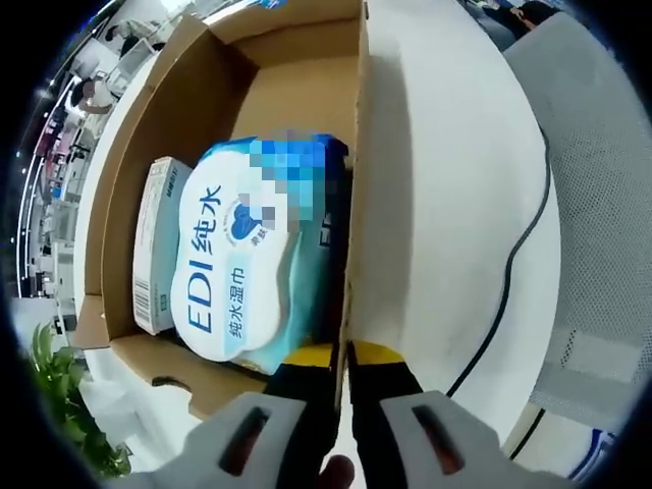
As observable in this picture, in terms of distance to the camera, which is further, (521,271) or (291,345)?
(521,271)

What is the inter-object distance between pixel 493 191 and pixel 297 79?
0.198 meters

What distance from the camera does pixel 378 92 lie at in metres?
0.147

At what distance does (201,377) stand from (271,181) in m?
0.103

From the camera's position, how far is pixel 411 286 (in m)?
0.132

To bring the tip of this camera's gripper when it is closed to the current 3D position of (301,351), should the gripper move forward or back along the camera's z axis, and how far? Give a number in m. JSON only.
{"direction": "back", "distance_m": 0.038}

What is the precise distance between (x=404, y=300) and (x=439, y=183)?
0.083m

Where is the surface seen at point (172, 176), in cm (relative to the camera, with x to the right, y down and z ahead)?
(-10.5, -4.5, 10.1)

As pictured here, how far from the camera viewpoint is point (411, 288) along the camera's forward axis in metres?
0.132

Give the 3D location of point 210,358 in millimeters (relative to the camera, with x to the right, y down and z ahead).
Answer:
(-67, 57, 87)

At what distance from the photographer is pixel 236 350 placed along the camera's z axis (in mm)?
84

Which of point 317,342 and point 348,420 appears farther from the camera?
point 348,420

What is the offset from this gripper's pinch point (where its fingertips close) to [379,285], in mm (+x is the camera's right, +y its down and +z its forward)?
(29, -26, 11)

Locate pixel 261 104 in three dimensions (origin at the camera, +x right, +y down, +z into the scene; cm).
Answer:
(-7.3, -13.6, 16.1)

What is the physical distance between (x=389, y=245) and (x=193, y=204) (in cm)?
11.9

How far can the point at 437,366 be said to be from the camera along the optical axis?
0.123 m

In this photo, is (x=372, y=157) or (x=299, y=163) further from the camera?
(x=372, y=157)

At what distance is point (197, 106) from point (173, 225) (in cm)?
11.2

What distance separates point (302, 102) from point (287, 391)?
0.652ft

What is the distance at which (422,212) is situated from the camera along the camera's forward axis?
0.134 meters

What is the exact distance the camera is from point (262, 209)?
86mm

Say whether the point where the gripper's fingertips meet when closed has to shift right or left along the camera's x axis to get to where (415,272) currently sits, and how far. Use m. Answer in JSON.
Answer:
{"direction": "right", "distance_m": 0.052}

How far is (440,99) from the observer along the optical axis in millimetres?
138

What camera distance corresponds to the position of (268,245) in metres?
0.084

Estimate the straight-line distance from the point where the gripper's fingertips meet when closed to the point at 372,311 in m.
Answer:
0.028
